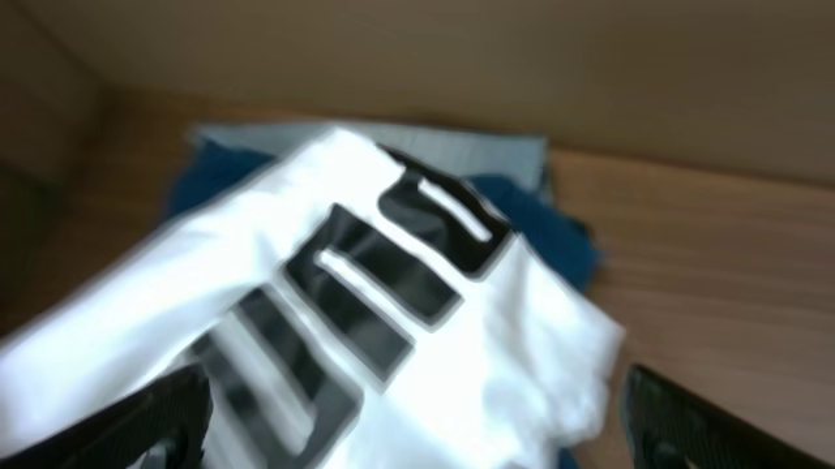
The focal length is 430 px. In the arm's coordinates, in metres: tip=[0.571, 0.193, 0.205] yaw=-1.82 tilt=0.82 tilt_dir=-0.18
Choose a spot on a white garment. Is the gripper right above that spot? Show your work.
White garment: at (491, 391)
Where the gripper would land: (431, 390)
Offset right in the image ≈ 0.026 m
Offset up in the image ≈ -0.001 m
Image right, in the arm's axes = (cos(yaw), sin(yaw)) = (cos(-1.82), sin(-1.82)) = (-0.247, -0.969)
Image up, in the arm's axes = (-sin(yaw), cos(yaw)) = (0.969, -0.247)
Move = offset right × image right + offset up × image up = 0.026 × (-0.247, -0.969) + (-0.001) × (0.969, -0.247) = (-0.007, -0.025) m
Goal = tip + move = (0.571, 0.193) + (-0.007, -0.025) = (0.564, 0.168) m
Distance to move = √((-0.007)² + (-0.025)²) = 0.026 m
Lined up (within 0.02 m)? 0.026 ≥ 0.02, so no
